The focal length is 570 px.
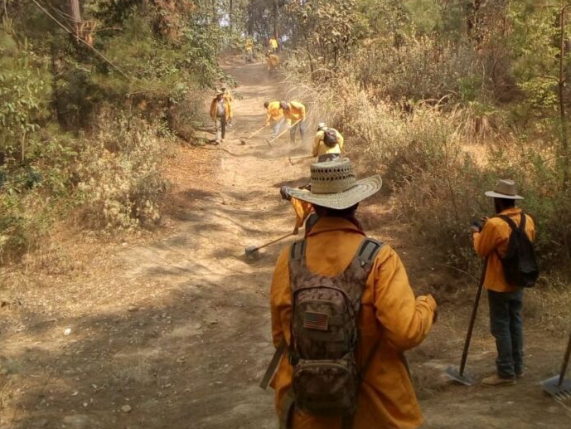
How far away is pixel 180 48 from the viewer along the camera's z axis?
14808mm

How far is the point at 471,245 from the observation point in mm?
7255

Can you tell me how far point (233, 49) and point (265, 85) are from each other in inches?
622

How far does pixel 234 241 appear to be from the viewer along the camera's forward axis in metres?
10.1

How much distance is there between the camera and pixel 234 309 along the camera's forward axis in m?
7.53

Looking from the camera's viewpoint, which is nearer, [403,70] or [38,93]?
[38,93]

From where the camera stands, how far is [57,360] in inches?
247

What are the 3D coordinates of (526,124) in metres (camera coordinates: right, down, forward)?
(3.69, -1.37, 8.60)

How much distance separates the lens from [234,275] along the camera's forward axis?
8.69 meters

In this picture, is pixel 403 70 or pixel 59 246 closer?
pixel 59 246

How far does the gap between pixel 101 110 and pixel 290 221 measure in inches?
213

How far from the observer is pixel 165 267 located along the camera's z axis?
28.8ft

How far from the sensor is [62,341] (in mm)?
6736

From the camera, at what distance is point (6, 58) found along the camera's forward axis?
29.3 feet

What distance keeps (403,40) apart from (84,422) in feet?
45.8

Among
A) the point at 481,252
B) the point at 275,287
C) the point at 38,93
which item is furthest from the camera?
the point at 38,93

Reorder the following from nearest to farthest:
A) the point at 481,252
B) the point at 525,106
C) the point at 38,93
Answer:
the point at 481,252, the point at 525,106, the point at 38,93

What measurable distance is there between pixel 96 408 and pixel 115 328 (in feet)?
5.60

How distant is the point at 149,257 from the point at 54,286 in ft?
5.02

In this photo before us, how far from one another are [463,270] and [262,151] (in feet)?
33.9

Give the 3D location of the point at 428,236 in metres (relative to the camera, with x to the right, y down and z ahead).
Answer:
(1.98, 0.30, 7.88)

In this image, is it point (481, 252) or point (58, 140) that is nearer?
point (481, 252)

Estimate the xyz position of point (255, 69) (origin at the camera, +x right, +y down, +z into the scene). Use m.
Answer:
(-1.89, -9.24, 36.25)
